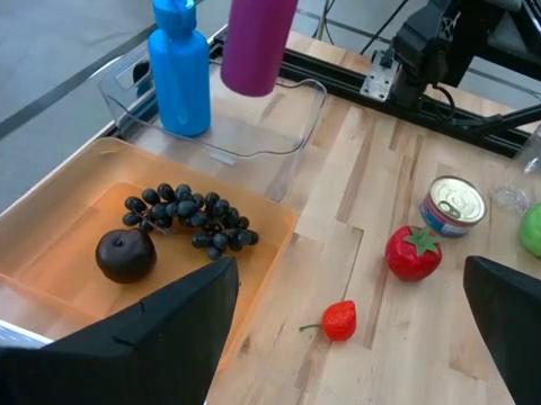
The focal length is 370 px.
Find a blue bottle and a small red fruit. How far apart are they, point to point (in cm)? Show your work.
Blue bottle: pixel (178, 52), depth: about 43.8 cm
Small red fruit: pixel (414, 254), depth: about 41.9 cm
Gap in the image plane: about 36.9 cm
Depth gap = 43.8 - 41.9 = 1.9 cm
Straight-line distance = sqrt(gap in the image plane^2 + depth gap^2) = sqrt(36.9^2 + 1.9^2) = 36.9 cm
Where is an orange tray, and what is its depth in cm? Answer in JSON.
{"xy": [30, 249], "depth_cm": 38.4}
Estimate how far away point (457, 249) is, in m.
0.51
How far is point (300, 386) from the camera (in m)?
0.36
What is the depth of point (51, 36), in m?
2.07
